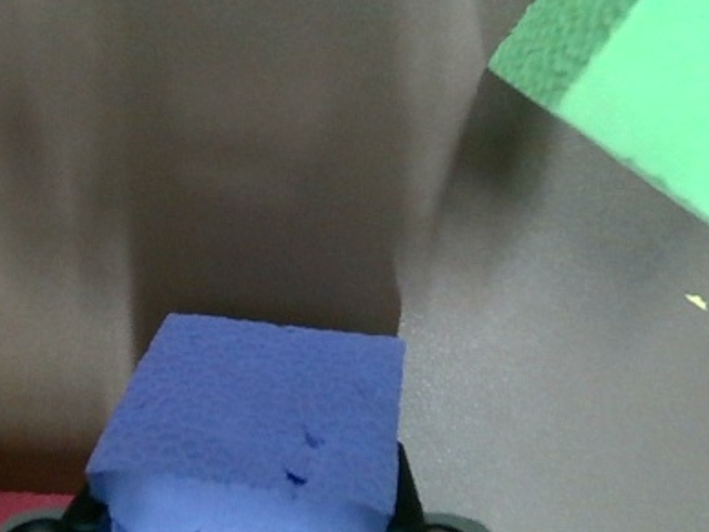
[request] I'd like the distance from the camera to point x=181, y=132. Reply in plain English.
[reply] Point x=181, y=132 has a depth from the camera of 163 mm.
[request] Measure point x=219, y=370 to point x=217, y=184, straight line. Reply in plain English.
[reply] The estimated distance from point x=217, y=184 to point x=219, y=370 is 45 mm.
[request] For this image, determine the depth of point x=121, y=106. Reply in plain English.
[reply] Point x=121, y=106 appears at a camera distance of 160 mm.
[request] Please verify whether the lens is less than 100 mm from point x=323, y=55. (Y/N)
[reply] N
